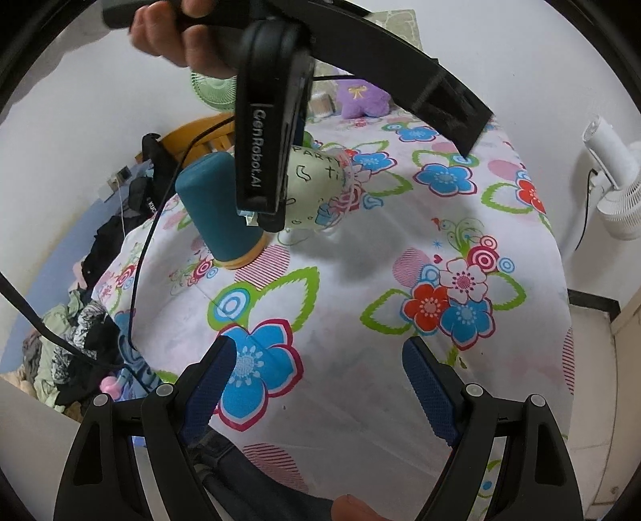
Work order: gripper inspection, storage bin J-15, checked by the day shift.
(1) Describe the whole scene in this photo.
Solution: A wide-angle view from a gripper shows a table covered with a white cloth printed with red, blue and pink flowers. A blue cylindrical object, a pale patterned item and a purple cushion-like object are on it, and a hand holds a black device at the top. Clothes are piled on the left and a white fan stands on the right.
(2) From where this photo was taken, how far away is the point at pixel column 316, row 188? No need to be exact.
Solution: 159 millimetres.
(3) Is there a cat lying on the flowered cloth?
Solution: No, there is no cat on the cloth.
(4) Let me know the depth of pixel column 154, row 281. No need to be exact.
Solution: I'd say 289 millimetres.
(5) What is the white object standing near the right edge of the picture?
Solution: It is a white electric fan.
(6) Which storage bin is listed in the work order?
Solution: The work order lists storage bin J-15.
